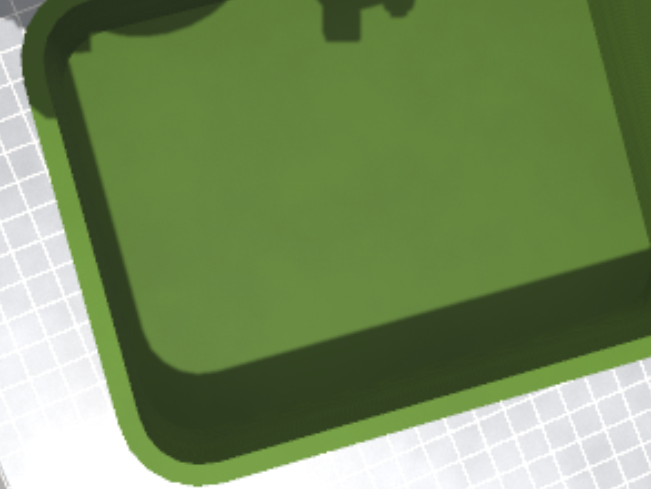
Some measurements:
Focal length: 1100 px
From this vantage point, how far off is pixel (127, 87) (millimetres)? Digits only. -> 432
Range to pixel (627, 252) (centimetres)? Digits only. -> 46.0
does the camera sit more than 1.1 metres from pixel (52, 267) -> Nope
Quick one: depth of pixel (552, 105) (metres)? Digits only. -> 0.455
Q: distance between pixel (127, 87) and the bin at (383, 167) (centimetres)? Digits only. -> 10.7
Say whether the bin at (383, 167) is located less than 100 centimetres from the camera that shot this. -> Yep
